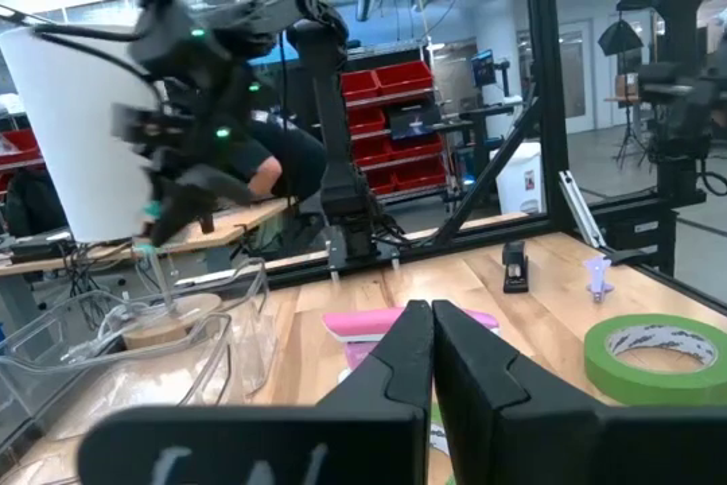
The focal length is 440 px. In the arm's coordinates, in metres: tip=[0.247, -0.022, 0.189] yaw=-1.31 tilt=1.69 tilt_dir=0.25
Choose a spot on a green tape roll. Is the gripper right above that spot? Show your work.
Green tape roll: at (711, 385)
Spot straight below the gripper: below the picture
Gap right in the picture ≈ 0.202 m
Gap up in the picture ≈ 0.190 m
Picture right, in the arm's axes = (cos(yaw), sin(yaw)) = (cos(-1.31), sin(-1.31)) = (0.258, -0.966)
Picture up, in the arm's axes = (-sin(yaw), cos(yaw)) = (0.966, 0.258)
Move = gap right × picture right + gap up × picture up = 0.202 × (0.258, -0.966) + 0.190 × (0.966, 0.258) = (0.236, -0.146) m
Target = tip + move = (0.247, -0.022) + (0.236, -0.146) = (0.483, -0.168) m
Length of the move = √(0.236² + (-0.146)²) = 0.278 m
Lined up (within 0.02 m)? 0.278 ≥ 0.02, so no
